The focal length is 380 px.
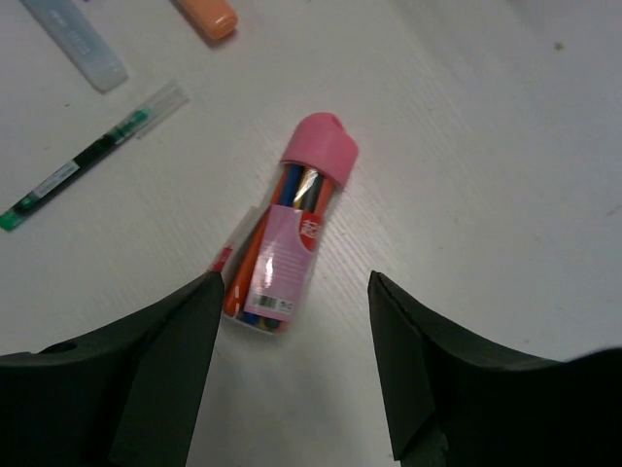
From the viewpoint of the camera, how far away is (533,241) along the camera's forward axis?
10.13 inches

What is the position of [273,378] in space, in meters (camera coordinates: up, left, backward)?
(-0.086, 0.023, -0.234)

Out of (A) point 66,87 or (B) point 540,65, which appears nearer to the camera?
(A) point 66,87

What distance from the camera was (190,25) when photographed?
264 millimetres

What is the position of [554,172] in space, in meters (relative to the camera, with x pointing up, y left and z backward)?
(0.047, -0.171, -0.266)

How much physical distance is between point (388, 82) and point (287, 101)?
7.3 centimetres

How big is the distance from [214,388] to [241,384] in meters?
0.017

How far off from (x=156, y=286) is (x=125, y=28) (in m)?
0.180

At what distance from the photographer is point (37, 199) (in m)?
0.238

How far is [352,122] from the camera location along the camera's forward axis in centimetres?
26.1

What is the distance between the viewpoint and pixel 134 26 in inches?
10.29

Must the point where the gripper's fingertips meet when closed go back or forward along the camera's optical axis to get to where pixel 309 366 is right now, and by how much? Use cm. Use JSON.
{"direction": "forward", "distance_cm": 8.7}

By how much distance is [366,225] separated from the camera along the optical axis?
25.2 centimetres

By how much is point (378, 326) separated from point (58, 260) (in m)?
0.209

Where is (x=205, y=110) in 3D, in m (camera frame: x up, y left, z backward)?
(0.087, 0.071, -0.256)

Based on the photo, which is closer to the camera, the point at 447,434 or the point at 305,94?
the point at 447,434

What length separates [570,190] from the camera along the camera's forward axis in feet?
0.868

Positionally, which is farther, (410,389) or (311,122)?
(311,122)

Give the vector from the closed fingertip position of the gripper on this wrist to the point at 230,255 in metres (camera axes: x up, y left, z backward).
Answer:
(0.008, 0.039, -0.065)

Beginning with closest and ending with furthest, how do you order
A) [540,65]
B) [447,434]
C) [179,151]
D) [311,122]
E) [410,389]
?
[447,434]
[410,389]
[311,122]
[179,151]
[540,65]

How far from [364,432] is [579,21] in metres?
0.334

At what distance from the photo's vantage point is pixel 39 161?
0.802ft

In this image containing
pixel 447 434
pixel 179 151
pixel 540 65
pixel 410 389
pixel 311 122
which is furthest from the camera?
pixel 540 65

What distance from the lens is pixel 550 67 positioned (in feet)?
0.910

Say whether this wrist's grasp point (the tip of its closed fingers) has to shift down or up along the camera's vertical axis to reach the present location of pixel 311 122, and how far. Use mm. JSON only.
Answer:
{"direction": "up", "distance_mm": 86}

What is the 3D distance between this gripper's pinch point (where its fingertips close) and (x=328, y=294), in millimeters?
98

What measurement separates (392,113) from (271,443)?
0.749 feet
